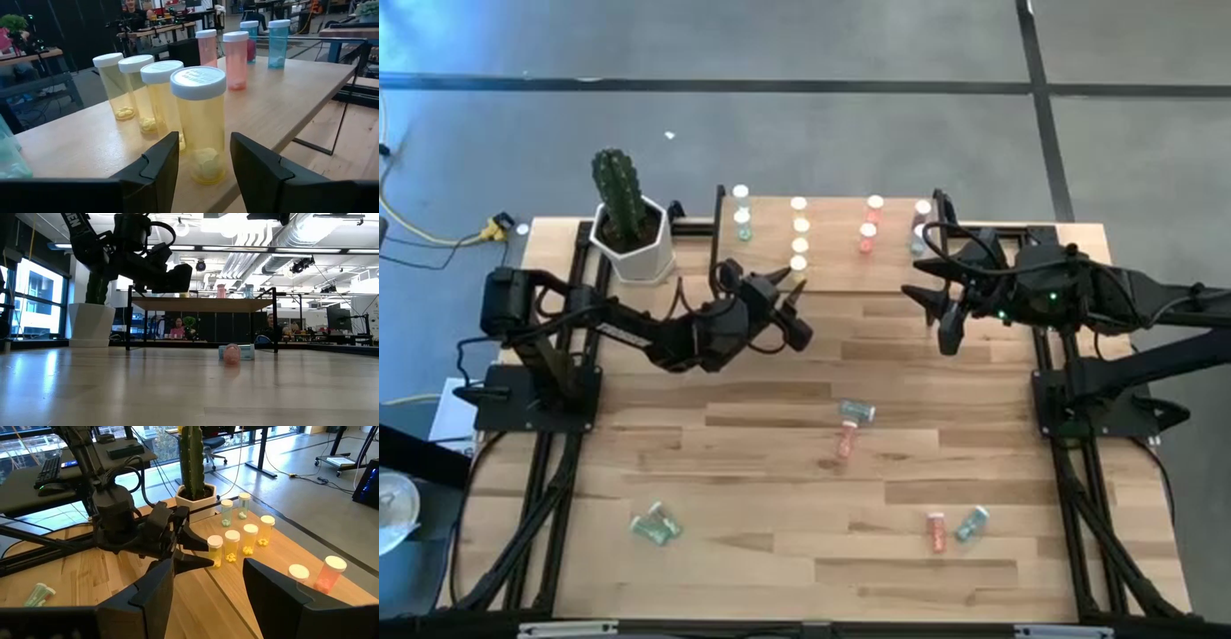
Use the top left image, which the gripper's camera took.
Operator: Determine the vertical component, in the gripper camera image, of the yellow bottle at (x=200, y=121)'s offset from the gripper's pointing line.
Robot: up 2.0 cm
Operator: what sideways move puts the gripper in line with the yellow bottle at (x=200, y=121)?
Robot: left 0.6 cm
